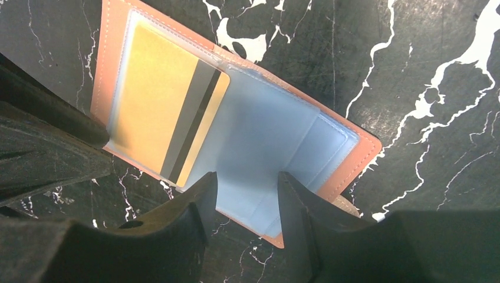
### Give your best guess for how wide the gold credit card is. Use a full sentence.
In reality, the gold credit card is 0.060 metres wide.

